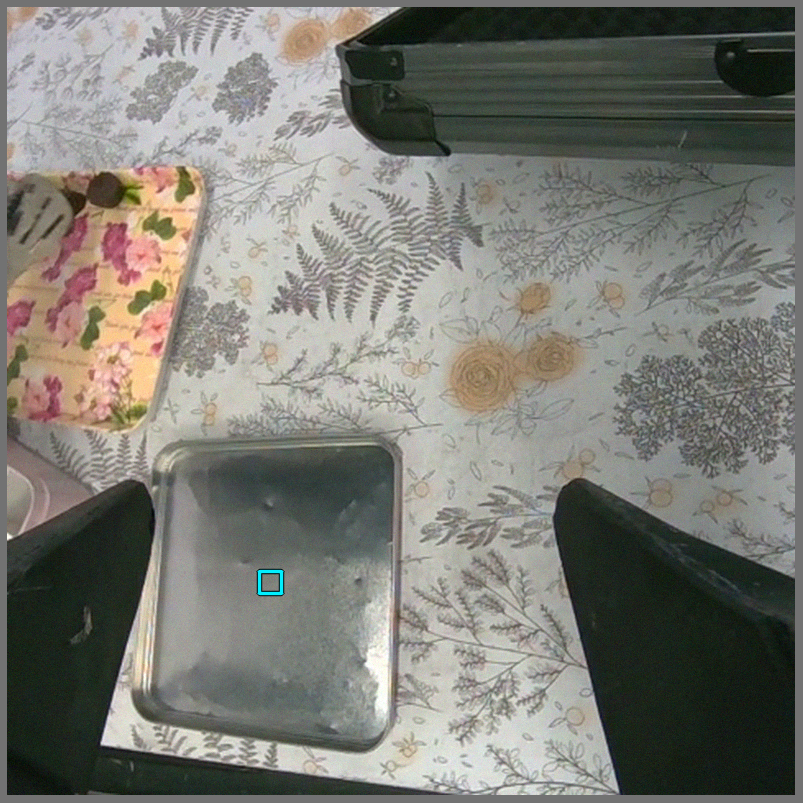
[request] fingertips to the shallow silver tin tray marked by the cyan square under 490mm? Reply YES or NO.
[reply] YES.
